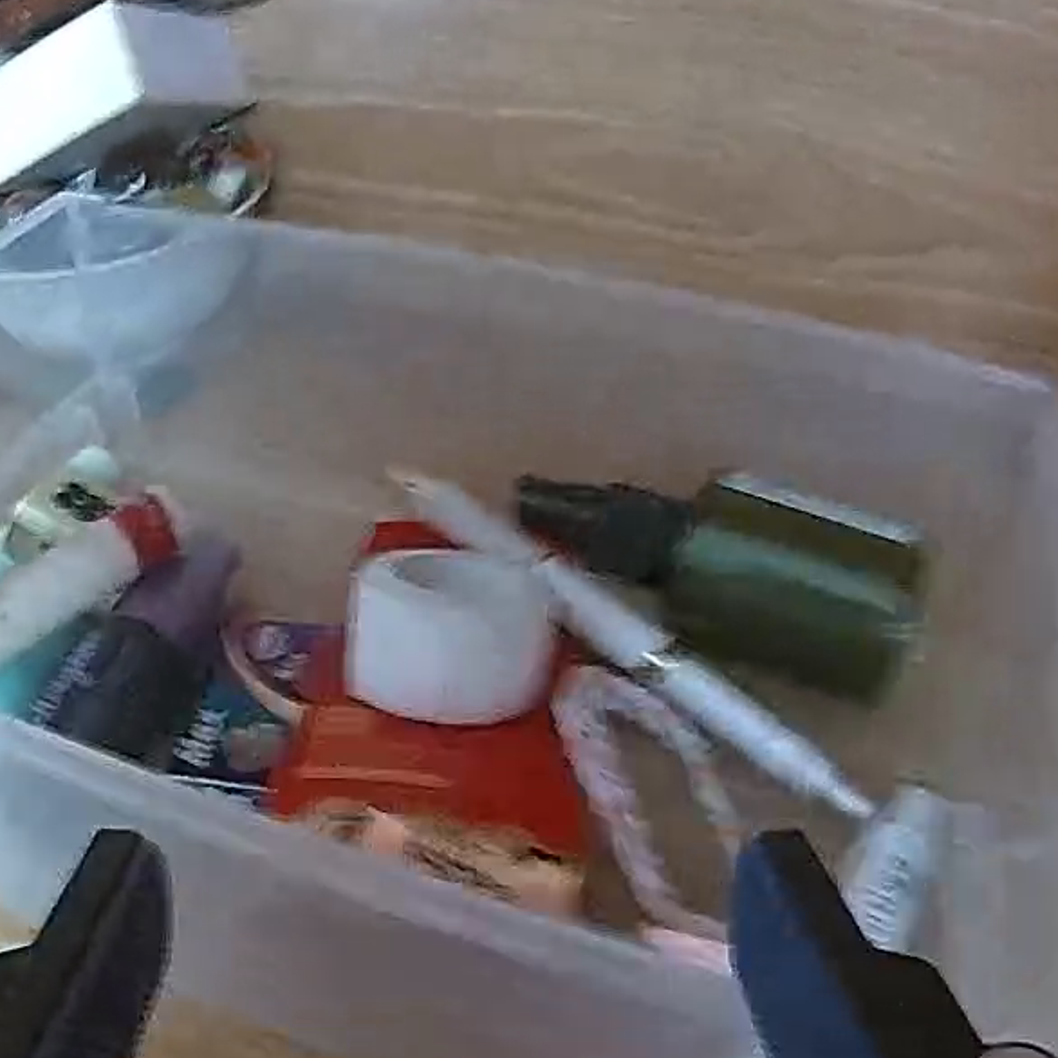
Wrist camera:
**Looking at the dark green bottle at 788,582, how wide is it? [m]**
Approximately 0.038 m.

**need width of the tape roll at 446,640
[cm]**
Close to 4.0 cm.

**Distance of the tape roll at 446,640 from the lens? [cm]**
The camera is 21.1 cm from the tape roll at 446,640.

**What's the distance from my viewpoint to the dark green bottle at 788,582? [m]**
0.223 m or so.

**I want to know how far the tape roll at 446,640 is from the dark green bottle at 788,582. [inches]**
2.8 in

